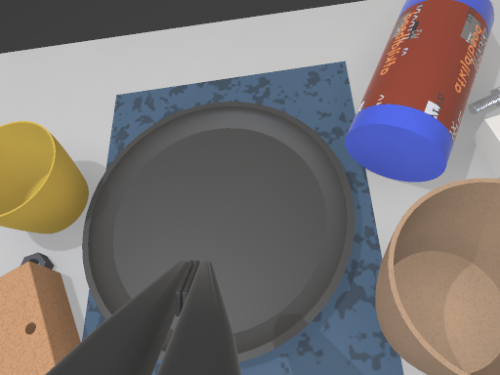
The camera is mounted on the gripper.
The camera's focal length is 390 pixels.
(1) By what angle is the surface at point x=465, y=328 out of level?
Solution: 0 deg.
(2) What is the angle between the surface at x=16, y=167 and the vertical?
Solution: 10 deg.
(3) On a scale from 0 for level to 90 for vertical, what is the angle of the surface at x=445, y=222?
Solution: 87 deg.
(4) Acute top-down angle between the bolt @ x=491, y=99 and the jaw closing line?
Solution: 24 deg.
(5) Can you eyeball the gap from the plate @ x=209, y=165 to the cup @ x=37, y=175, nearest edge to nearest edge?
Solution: 0.010 metres.
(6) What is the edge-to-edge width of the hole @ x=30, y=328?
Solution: 0.007 metres.
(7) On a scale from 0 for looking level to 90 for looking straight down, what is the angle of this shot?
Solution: 63 deg.
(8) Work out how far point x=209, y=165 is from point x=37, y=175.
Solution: 0.147 metres.
